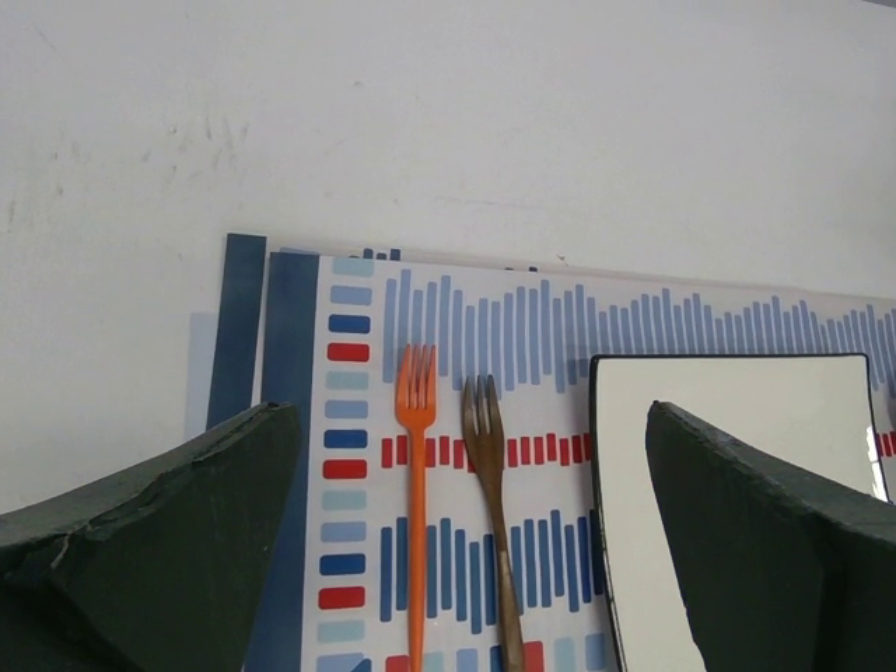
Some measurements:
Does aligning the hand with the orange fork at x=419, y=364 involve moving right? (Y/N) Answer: N
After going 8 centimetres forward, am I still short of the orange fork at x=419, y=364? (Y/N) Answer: Y
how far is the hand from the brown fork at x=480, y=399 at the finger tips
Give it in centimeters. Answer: ~20.8 centimetres
